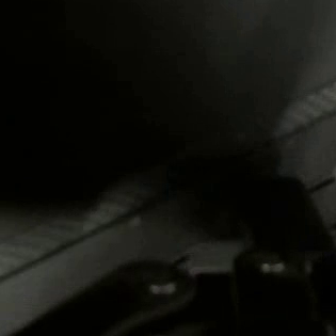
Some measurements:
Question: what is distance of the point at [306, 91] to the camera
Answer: 6.4 inches

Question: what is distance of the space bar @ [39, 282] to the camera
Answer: 5.9 inches

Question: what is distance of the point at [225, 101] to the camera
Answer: 5.9 inches

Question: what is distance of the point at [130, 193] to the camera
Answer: 5.9 inches

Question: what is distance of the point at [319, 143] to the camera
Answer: 6.9 inches

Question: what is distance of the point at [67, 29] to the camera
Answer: 4.8 inches

